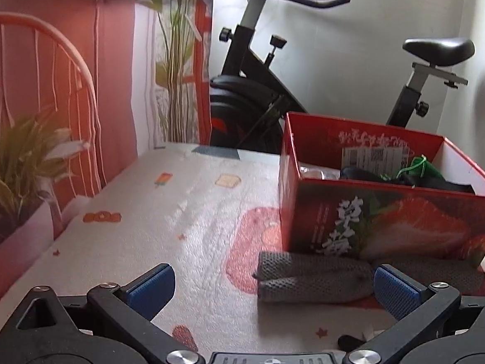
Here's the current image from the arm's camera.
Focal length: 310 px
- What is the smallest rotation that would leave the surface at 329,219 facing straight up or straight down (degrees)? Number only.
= 90
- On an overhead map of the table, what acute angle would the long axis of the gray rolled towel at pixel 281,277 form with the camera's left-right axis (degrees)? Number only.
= 1
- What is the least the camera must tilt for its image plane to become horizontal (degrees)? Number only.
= 60
